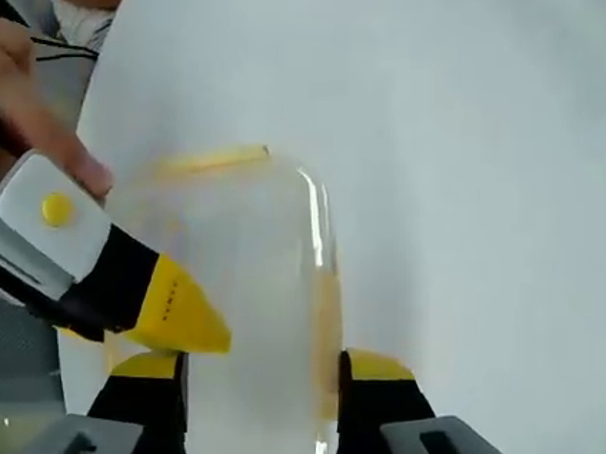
farther from viewpoint the surface at (106, 42) vs the container near (243, 287) - The surface at (106, 42)
farther from viewpoint the surface at (247, 140) vs the surface at (362, 279) - The surface at (247, 140)
farther from viewpoint the surface at (93, 311) vs the surface at (162, 227) - The surface at (162, 227)
farther from viewpoint the surface at (76, 90) vs the latches near (207, 163) - The surface at (76, 90)
point-to-point distance the latches near (207, 163)–the container near (243, 287) - 99 millimeters
